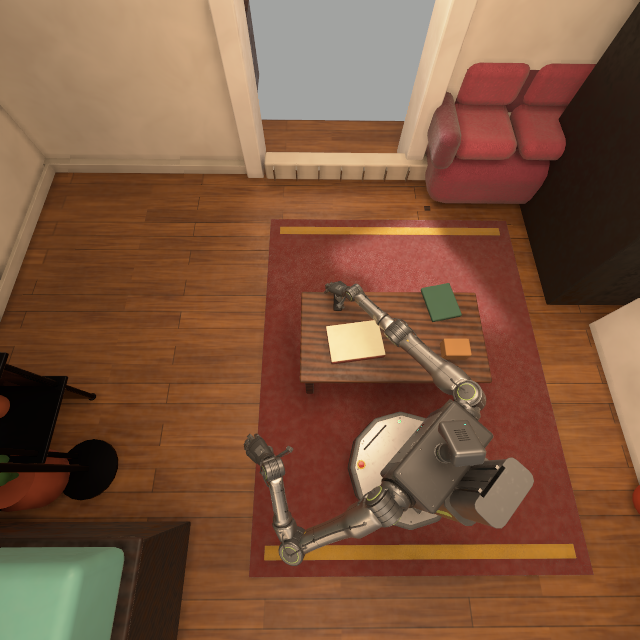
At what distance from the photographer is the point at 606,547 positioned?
6.748ft

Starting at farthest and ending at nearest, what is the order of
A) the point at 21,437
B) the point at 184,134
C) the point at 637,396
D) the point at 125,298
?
the point at 184,134
the point at 125,298
the point at 637,396
the point at 21,437

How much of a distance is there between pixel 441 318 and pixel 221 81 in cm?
212.6

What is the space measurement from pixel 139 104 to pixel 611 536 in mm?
4099

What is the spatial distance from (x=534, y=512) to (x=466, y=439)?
1508 mm

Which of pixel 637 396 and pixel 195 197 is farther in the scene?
pixel 195 197

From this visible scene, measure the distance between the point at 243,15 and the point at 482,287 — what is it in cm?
236.2

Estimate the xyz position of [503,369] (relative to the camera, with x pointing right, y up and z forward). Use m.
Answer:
(1.239, -0.334, 2.438)

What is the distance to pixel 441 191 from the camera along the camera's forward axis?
9.134ft

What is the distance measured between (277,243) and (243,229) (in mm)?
312

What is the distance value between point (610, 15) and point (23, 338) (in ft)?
13.749

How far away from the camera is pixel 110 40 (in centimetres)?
219.6

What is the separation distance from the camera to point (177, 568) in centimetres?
186.6

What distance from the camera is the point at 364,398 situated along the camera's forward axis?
7.707 ft

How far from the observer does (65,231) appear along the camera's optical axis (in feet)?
9.316

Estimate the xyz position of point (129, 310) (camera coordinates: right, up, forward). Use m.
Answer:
(-1.363, 0.068, 2.585)

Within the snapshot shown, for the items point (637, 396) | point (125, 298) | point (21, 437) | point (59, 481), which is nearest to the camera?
point (21, 437)

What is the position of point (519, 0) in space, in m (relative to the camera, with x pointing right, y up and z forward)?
(1.113, 1.783, 2.015)

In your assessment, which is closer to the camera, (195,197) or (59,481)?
(59,481)

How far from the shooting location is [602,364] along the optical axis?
2465 millimetres

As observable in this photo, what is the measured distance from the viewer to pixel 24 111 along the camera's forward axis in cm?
262.5

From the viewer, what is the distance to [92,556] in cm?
124.2

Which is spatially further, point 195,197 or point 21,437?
point 195,197
